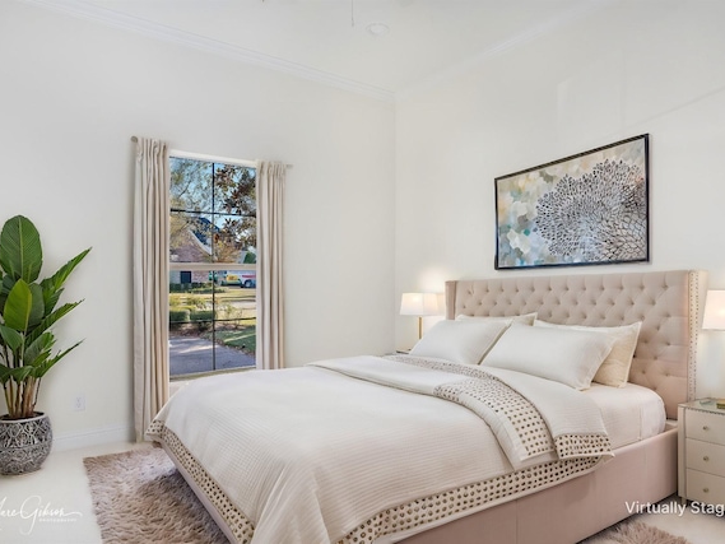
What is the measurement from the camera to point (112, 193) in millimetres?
3591

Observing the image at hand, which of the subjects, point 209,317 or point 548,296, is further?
point 209,317

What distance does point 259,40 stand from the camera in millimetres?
3919

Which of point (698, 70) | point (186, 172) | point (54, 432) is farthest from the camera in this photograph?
point (186, 172)

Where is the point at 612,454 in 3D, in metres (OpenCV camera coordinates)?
(1.09, 0.80, 2.15)

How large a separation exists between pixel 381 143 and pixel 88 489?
12.5 feet

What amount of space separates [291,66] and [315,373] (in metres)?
2.85

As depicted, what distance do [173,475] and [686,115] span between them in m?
3.61

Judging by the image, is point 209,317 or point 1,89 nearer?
point 1,89

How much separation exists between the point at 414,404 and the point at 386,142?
3.48m

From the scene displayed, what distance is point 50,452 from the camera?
3245mm

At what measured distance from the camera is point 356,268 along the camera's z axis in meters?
4.80

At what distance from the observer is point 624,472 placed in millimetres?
2301

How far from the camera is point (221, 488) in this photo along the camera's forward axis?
6.21 ft

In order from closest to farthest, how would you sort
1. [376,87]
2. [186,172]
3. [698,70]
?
1. [698,70]
2. [186,172]
3. [376,87]

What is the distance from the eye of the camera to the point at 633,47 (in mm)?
3063

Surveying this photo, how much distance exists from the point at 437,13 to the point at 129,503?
11.9ft

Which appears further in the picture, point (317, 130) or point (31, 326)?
point (317, 130)

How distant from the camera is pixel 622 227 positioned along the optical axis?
122 inches

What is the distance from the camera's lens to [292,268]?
4401 millimetres

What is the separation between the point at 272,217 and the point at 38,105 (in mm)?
1797

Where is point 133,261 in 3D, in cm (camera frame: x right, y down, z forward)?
(-170, -8, 364)

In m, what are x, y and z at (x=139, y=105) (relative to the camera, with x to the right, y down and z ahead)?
(-1.68, -1.26, 3.69)
